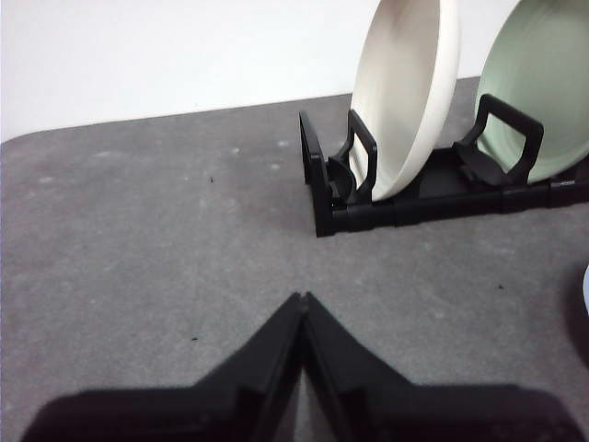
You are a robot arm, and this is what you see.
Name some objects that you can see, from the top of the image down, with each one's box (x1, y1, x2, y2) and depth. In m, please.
- white plate: [350, 0, 459, 201], 0.394 m
- light green plate: [477, 0, 589, 183], 0.413 m
- black dish rack: [300, 94, 589, 237], 0.426 m

